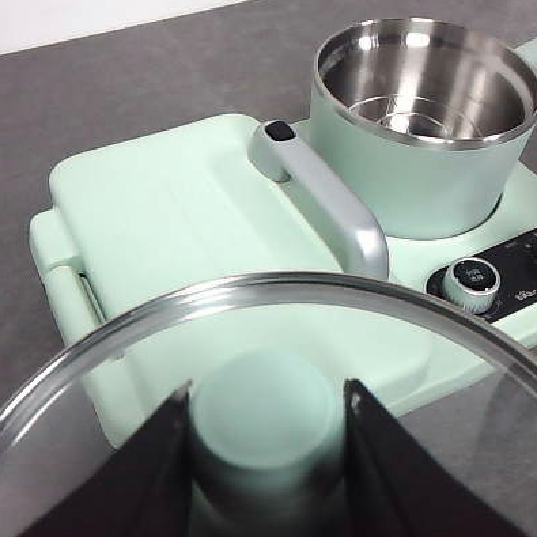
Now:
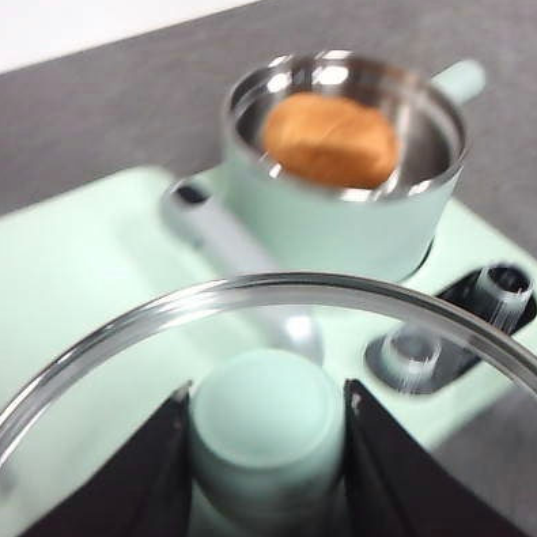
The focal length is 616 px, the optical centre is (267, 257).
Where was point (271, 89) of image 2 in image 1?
[359, 47]
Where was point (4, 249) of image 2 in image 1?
[117, 170]
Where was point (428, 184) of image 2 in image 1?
[502, 135]
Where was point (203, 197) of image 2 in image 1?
[288, 137]
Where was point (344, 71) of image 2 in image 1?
[427, 37]
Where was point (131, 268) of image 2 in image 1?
[223, 194]
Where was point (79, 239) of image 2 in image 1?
[179, 168]
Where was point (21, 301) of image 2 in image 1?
[129, 212]
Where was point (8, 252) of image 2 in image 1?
[120, 172]
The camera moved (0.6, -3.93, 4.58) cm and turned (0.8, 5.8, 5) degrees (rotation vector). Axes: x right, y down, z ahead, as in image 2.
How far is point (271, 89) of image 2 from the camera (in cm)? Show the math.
In image 1: (359, 47)
Lens distortion: small
With the camera's turn undone = (359, 47) rotated by (-0.8, -5.8, -5) degrees = (278, 54)
Disparity in y = 54 - 89 = -35 px
Pixels from centre = 54 - 257 = -203 px
Depth = (focal length × move down - pixels from centre × move ahead) / disparity = (616 × (-3.93) - (-203) × 4.58) / (-35) = (-2420.88 - (-929.74)) / (-35) = -1491.14 / (-35) = 42.6 cm
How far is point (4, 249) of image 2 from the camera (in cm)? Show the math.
In image 1: (117, 170)
Lens distortion: small
With the camera's turn undone = (117, 170) rotated by (-0.8, -5.8, -5) degrees = (42, 193)
Disparity in y = 193 - 249 = -56 px
Pixels from centre = 193 - 257 = -64 px
Depth = (focal length × move down - pixels from centre × move ahead) / disparity = (616 × (-3.93) - (-64) × 4.58) / (-56) = (-2420.88 - (-293.12)) / (-56) = -2127.76 / (-56) = 38.0 cm
